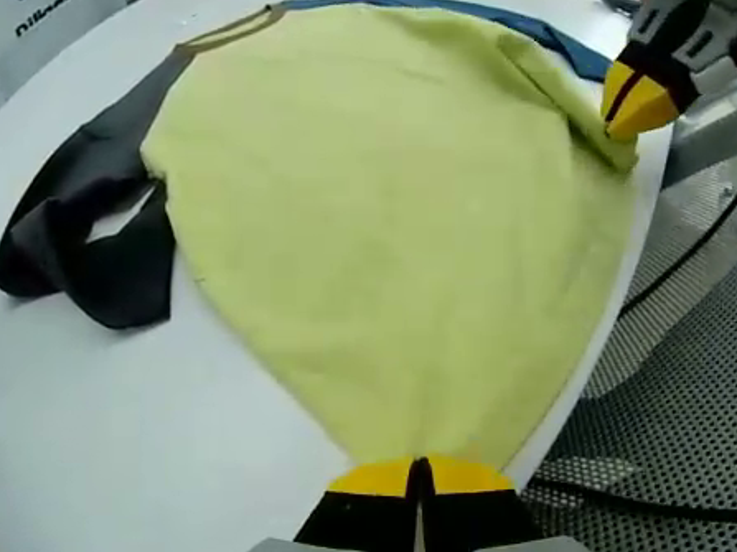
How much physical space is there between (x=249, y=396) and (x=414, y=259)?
9.1 cm

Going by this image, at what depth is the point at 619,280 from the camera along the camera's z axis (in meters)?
0.153

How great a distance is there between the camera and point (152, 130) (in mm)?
207

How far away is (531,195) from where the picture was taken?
174 mm

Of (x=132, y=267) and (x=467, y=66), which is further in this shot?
(x=467, y=66)

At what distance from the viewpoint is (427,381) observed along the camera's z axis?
0.131 meters

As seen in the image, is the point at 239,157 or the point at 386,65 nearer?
the point at 239,157

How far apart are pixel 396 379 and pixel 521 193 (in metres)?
0.121

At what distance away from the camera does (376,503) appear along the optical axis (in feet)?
0.243

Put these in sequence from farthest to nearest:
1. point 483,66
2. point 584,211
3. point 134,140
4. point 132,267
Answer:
1. point 483,66
2. point 134,140
3. point 584,211
4. point 132,267

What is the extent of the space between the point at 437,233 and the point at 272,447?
0.118 metres

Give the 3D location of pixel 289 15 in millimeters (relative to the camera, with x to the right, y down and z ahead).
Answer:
(-95, -283, 295)

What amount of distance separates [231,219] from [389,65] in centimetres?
17.0

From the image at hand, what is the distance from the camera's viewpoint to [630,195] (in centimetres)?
18.1

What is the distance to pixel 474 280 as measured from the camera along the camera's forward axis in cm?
15.0

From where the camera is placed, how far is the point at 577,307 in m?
0.146

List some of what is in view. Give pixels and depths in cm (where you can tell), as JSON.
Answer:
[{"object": "white table", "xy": [106, 470]}, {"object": "yellow garment", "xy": [386, 223], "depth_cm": 16.3}, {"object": "dark grey sleeve", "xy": [89, 223]}]

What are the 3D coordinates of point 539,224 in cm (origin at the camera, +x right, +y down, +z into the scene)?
(8.8, -2.8, 16.5)
